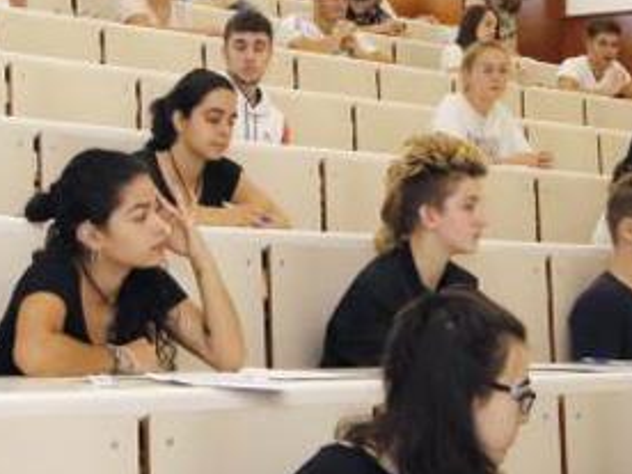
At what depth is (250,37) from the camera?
3.82m

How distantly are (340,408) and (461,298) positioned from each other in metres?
0.25

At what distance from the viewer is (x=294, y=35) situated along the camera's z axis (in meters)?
5.48

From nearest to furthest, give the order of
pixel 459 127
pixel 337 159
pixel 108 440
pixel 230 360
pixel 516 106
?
pixel 108 440, pixel 230 360, pixel 337 159, pixel 459 127, pixel 516 106

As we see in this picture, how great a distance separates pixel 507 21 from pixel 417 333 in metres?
4.75

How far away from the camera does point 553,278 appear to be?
122 inches

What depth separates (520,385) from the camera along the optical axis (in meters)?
1.71

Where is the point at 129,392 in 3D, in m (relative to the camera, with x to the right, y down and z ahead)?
(-0.19, 0.16, 1.70)

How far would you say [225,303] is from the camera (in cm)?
234

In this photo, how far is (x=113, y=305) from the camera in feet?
7.31

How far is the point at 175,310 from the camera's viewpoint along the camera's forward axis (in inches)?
90.3

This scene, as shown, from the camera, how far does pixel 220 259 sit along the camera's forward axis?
8.42 ft

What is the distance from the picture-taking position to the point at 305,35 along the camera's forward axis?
551 centimetres

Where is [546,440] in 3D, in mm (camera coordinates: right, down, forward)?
(291, 258, 2126)

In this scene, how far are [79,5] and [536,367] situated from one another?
2811 mm

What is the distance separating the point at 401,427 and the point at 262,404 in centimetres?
18

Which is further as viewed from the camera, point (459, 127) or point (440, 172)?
point (459, 127)

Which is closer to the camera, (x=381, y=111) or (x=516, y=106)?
(x=381, y=111)

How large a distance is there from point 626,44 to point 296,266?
427 cm

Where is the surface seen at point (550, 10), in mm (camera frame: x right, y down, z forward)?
(970, -938, 6920)

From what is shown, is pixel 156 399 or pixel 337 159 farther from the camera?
pixel 337 159

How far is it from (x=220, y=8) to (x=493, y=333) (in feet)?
12.8

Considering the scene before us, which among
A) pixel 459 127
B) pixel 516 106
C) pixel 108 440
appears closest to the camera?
pixel 108 440
